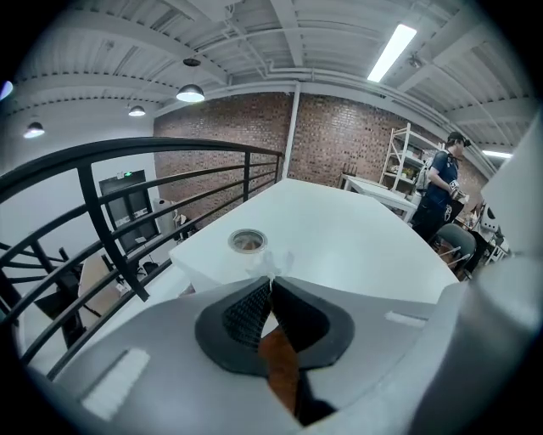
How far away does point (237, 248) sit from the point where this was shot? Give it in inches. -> around 7.9 in
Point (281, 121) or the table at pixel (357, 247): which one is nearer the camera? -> the table at pixel (357, 247)
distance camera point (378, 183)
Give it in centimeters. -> around 251.9 cm
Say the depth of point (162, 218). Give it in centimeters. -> around 472.6 cm
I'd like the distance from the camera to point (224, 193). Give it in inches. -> around 148.1 in
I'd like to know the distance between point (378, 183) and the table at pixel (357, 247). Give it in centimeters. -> around 339.6 cm
